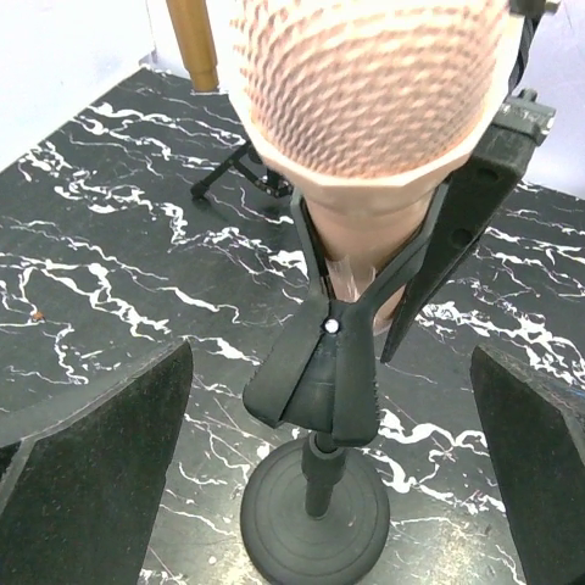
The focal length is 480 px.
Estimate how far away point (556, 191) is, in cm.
62.4
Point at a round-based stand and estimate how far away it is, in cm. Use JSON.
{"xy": [295, 549], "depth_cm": 33.8}
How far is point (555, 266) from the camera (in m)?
0.542
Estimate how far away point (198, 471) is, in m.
0.366
